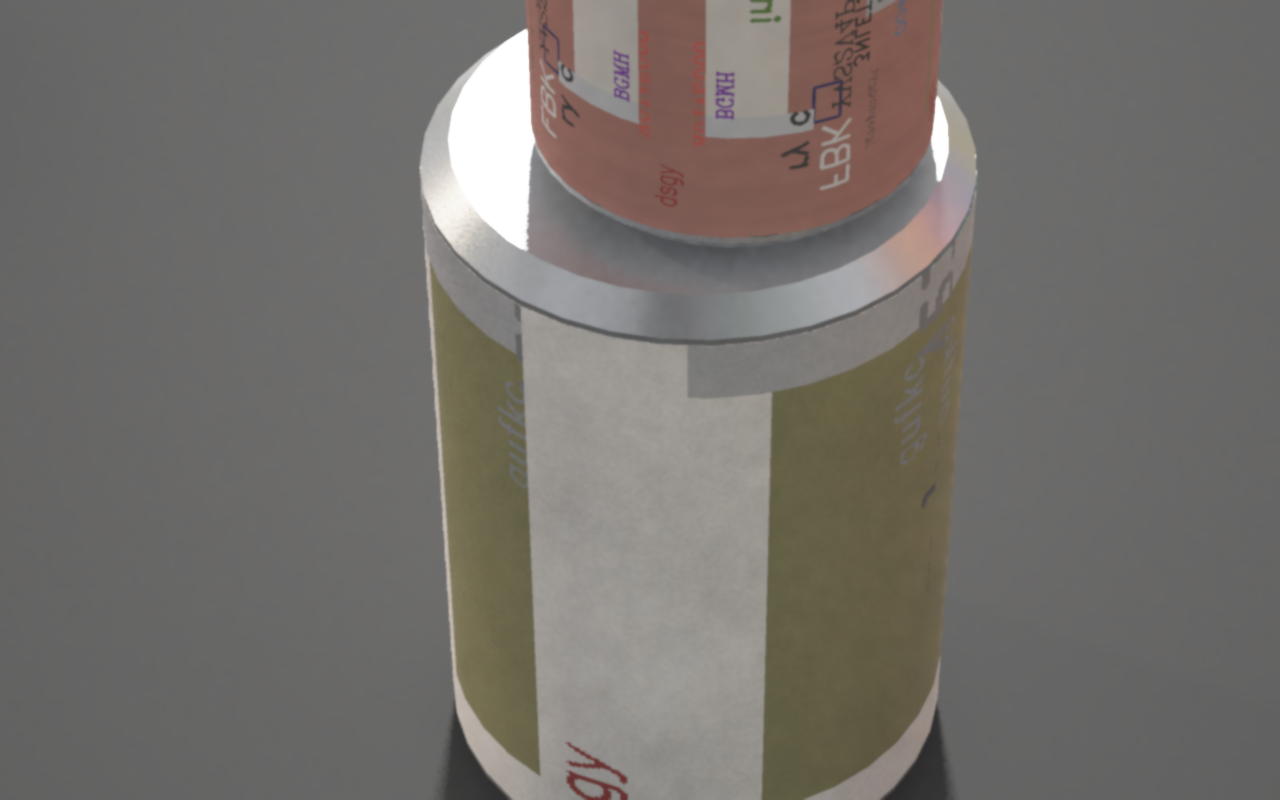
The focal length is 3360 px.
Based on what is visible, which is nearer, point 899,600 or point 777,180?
point 777,180

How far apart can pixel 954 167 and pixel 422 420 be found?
0.15 metres

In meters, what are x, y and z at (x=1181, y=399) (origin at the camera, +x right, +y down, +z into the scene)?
(0.092, 0.000, 0.568)

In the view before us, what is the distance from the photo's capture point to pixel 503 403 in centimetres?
44.1

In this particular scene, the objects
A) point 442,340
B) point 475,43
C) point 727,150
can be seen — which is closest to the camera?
point 727,150

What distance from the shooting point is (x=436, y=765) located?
50.9cm

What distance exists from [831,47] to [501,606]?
0.11 m

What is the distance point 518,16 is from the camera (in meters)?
0.65

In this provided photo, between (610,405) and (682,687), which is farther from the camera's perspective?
(682,687)

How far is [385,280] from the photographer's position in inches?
23.32

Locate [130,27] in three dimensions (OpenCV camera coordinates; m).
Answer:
(-0.098, -0.072, 0.648)

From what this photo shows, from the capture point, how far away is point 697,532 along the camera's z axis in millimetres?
443

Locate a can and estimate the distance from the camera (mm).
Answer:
(689, 474), 436 mm

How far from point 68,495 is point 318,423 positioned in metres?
0.04

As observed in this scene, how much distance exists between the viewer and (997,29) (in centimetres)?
64.6

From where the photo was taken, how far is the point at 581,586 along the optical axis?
17.90 inches

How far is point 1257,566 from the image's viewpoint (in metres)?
0.54

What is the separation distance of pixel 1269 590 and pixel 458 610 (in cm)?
13.5
